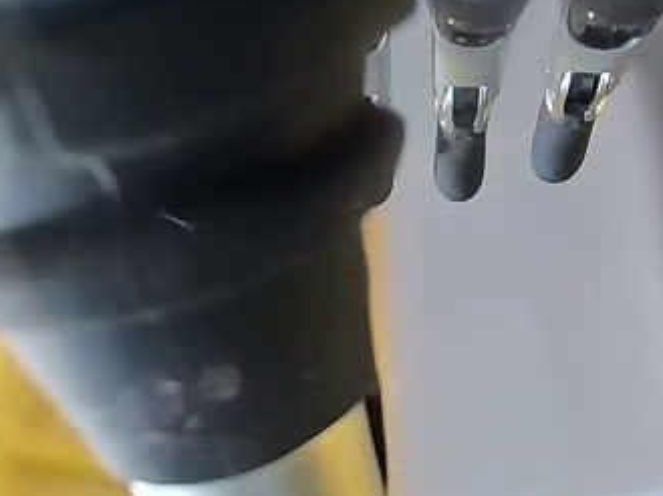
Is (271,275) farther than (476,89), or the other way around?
(476,89)

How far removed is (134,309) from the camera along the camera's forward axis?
0.172 ft

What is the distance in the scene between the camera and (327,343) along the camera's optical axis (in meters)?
0.059

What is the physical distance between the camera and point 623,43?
0.369ft

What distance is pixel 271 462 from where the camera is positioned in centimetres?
6.1

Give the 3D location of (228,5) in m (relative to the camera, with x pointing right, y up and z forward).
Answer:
(-0.007, 0.016, 0.043)

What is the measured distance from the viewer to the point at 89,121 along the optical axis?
45 millimetres

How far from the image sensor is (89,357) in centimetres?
5.5

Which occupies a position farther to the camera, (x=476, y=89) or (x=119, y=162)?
(x=476, y=89)

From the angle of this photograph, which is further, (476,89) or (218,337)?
(476,89)

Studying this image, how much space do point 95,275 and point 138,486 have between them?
0.083 feet

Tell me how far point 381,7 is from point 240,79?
0.045 ft

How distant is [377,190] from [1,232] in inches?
1.20

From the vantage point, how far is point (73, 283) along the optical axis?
5.1 cm

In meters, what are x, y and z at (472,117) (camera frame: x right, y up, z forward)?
(0.039, 0.036, 0.166)

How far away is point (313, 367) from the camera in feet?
0.193

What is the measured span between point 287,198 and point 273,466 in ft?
0.091

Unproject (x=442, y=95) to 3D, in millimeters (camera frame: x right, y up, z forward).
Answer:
(29, 40, 161)

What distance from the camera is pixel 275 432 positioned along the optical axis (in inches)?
2.36
